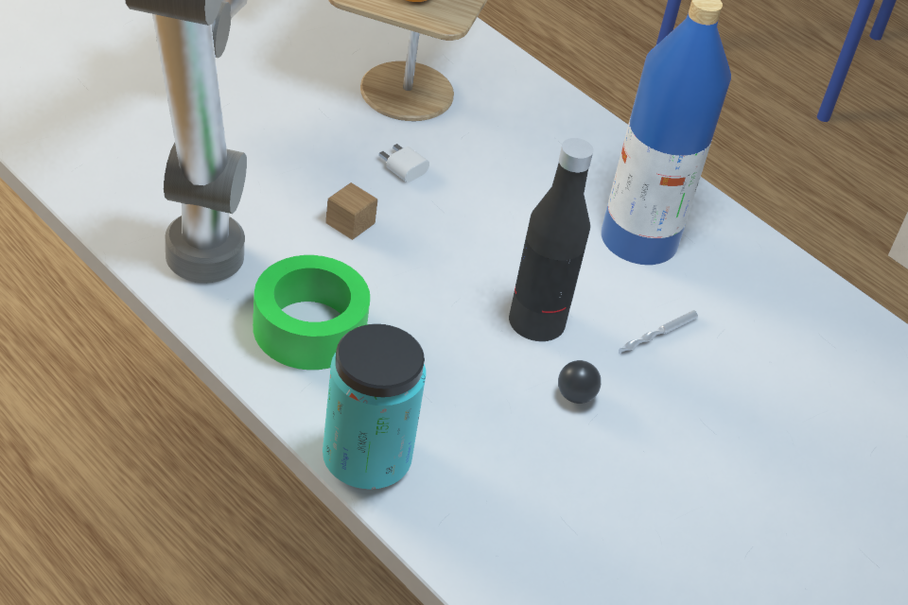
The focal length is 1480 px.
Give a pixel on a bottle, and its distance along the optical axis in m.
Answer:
[553, 249], 1.434 m

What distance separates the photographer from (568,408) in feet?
4.80

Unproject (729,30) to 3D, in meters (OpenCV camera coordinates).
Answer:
(0.621, -0.612, 3.339)

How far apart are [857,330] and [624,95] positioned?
1.59m

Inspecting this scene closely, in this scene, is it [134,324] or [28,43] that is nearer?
[28,43]

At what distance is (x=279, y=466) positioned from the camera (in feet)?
7.55

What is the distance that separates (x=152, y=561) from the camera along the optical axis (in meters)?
2.15

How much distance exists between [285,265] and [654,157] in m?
0.39

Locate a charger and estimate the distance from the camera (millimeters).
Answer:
(406, 163), 1668 millimeters

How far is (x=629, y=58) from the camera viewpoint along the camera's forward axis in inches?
126.47

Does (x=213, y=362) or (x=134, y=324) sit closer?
(x=213, y=362)

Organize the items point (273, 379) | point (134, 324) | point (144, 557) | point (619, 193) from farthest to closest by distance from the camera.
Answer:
point (134, 324) → point (144, 557) → point (619, 193) → point (273, 379)

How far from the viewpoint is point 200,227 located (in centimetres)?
148.7

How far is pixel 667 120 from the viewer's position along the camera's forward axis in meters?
1.49

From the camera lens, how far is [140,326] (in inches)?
97.37

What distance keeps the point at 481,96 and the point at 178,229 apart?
1.513ft

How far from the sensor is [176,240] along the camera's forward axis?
59.52 inches

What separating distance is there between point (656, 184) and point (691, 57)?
0.15 meters

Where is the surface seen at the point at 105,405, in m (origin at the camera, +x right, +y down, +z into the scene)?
(-0.551, 0.162, 2.344)
